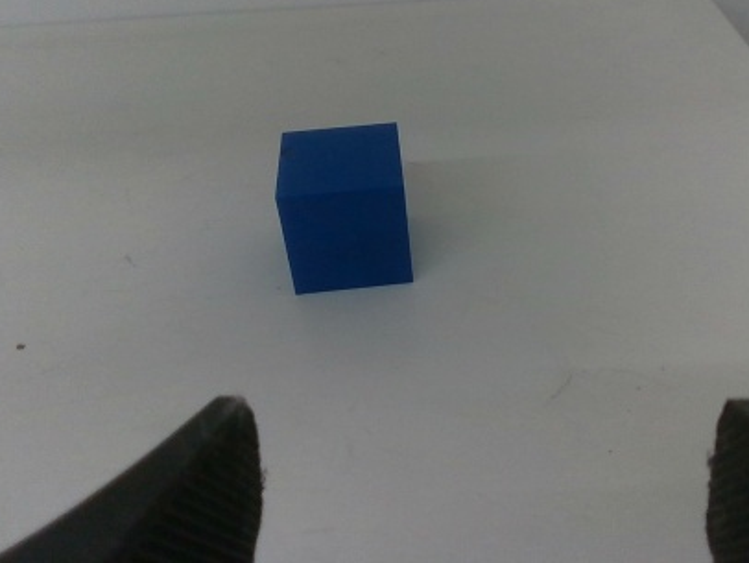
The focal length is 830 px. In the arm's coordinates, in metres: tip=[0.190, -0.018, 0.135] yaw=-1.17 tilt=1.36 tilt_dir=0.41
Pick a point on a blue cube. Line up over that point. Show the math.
Blue cube: pixel (344, 207)
Going straight down, the gripper lands: below the image
Gap right in the image ~ -0.049 m
Gap up in the image ~ 0.200 m
Image right, in the arm's axes = (cos(yaw), sin(yaw)) = (cos(-1.17), sin(-1.17)) = (0.390, -0.921)
Image up, in the arm's axes = (-sin(yaw), cos(yaw)) = (0.921, 0.390)
Move = gap right * image right + gap up * image up = -0.049 * (0.390, -0.921) + 0.200 * (0.921, 0.390) = (0.165, 0.123) m
Target = tip + move = (0.190, -0.018) + (0.165, 0.123) = (0.355, 0.105) m
Distance to move = sqrt(0.165**2 + 0.123**2) = 0.206 m
Already lined up (within 0.02 m)? 0.206 >= 0.02, so no
